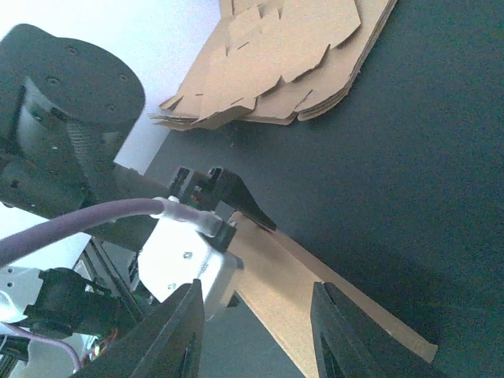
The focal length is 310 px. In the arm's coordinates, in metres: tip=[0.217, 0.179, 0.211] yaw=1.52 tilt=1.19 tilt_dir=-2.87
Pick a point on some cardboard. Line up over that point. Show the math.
Cardboard: pixel (280, 273)
Going straight down, the gripper lands at: (430, 363)
Gap right in the image ≈ -0.063 m
Gap up in the image ≈ 0.055 m
Image right, in the arm's axes = (cos(yaw), sin(yaw)) = (cos(1.52), sin(1.52)) = (0.051, 0.999)
Image up, in the arm's axes = (-sin(yaw), cos(yaw)) = (-0.999, 0.051)
Move = gap right × image right + gap up × image up = -0.063 × (0.051, 0.999) + 0.055 × (-0.999, 0.051) = (-0.058, -0.060) m
Target = tip + move = (0.217, 0.179) + (-0.058, -0.060) = (0.159, 0.119) m
Distance to move = √((-0.058)² + (-0.060)²) = 0.083 m
Lined up to begin with (within 0.02 m)? 0.083 ≥ 0.02, so no
